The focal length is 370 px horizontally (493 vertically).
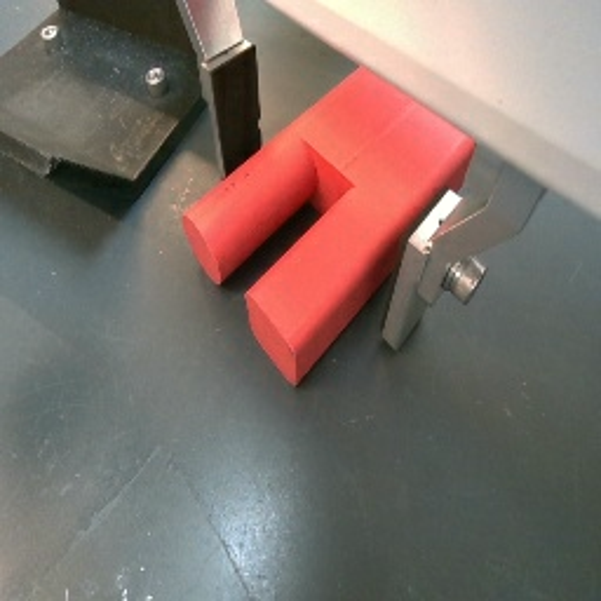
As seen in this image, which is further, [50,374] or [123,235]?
[123,235]

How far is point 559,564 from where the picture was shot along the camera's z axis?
0.10 metres

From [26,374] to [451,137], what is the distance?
172mm

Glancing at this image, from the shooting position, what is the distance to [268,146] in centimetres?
14.3

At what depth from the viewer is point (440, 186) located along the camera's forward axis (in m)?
0.14

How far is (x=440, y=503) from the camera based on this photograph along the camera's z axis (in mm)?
110

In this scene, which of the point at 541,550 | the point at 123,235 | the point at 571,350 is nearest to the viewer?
the point at 541,550

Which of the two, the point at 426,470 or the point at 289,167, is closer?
the point at 426,470

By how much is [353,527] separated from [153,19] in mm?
206

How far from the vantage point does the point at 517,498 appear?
110 millimetres

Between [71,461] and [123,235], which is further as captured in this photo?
[123,235]

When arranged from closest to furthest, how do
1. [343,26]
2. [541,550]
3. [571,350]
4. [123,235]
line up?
[343,26] → [541,550] → [571,350] → [123,235]

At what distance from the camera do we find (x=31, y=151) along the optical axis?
125mm

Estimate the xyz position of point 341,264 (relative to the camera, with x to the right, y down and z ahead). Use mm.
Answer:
(15, -9, 118)

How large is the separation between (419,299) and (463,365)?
2.5 cm

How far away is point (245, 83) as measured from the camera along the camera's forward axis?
0.511 feet

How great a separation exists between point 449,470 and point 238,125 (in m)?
0.13

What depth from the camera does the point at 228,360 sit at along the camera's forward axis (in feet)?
0.43

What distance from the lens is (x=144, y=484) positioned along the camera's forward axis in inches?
4.52

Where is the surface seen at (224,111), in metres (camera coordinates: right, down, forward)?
(-0.030, -0.060, 0.155)

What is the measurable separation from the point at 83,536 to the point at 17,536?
20 millimetres

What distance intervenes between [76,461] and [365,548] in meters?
0.09

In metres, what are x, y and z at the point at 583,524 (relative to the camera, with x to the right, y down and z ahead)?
(0.085, 0.050, 0.107)
